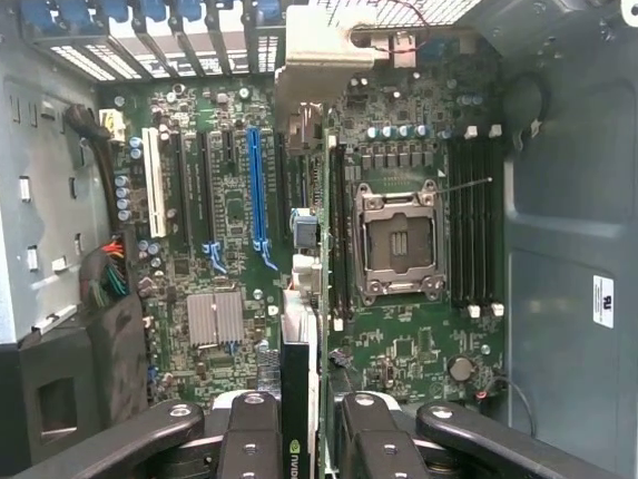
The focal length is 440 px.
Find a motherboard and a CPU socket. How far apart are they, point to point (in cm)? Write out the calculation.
Motherboard: pixel (231, 212), depth ≈ 36.0 cm
CPU socket: pixel (399, 234), depth ≈ 36.6 cm
Gap in the image plane ≈ 14.1 cm
Depth gap = 36.6 − 36.0 = 0.6 cm
Total distance = √(gap in the image plane² + depth gap²) = √(14.1² + 0.6²) = 14.1 cm
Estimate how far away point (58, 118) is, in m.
0.282
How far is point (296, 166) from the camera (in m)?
0.356
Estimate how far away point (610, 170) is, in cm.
24.7
